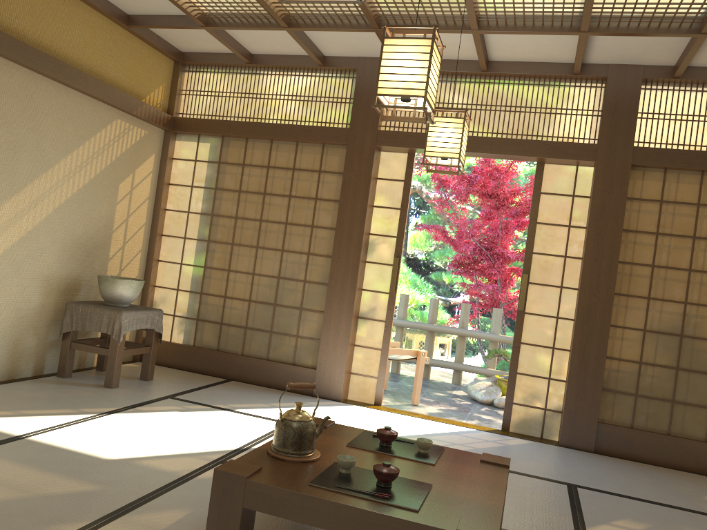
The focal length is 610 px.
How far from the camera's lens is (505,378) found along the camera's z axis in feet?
22.7

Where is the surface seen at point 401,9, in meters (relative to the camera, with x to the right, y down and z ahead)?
(0.34, -1.80, 4.30)

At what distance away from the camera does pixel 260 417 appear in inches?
171

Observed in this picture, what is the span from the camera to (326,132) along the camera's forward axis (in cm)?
541

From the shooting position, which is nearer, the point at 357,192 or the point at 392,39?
the point at 392,39

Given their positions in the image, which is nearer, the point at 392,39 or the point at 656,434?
the point at 392,39

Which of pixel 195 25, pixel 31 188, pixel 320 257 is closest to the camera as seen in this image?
pixel 31 188

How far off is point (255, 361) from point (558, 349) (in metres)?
2.62

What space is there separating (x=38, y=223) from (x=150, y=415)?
1728mm

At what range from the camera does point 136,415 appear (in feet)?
13.1

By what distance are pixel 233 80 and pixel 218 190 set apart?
41.4 inches

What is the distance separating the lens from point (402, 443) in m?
2.87

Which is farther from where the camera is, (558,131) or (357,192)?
(357,192)

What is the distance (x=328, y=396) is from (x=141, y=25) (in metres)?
3.49

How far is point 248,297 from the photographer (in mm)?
5644

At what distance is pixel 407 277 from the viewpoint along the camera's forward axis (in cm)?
1135

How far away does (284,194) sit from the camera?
18.4ft

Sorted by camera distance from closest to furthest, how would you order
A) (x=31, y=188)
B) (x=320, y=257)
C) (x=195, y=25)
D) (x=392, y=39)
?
(x=392, y=39) < (x=31, y=188) < (x=195, y=25) < (x=320, y=257)

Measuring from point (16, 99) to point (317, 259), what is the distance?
8.54 ft

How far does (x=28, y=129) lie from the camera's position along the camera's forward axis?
14.3 ft

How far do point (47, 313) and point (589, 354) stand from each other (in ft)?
13.8

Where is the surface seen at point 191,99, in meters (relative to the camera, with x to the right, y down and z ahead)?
(-1.57, -1.61, 5.93)

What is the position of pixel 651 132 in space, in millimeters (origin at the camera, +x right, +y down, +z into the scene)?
(2306, -1029, 4740)
